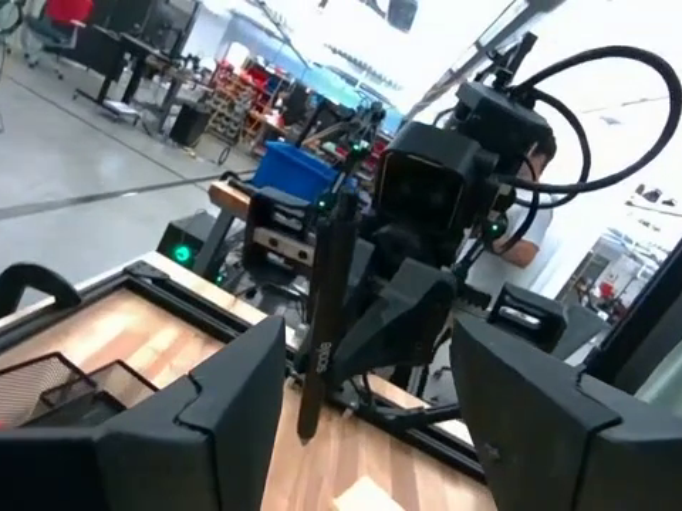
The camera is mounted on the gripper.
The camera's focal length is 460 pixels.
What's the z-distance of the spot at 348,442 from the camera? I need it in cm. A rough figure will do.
68 cm
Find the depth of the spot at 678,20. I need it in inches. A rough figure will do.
131 in
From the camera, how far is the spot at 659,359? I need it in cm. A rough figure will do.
295 cm
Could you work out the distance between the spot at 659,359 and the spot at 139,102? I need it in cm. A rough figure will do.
606 cm
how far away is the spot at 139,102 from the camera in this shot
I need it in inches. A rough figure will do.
230 in
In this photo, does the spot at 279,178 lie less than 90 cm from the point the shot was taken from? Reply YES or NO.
NO
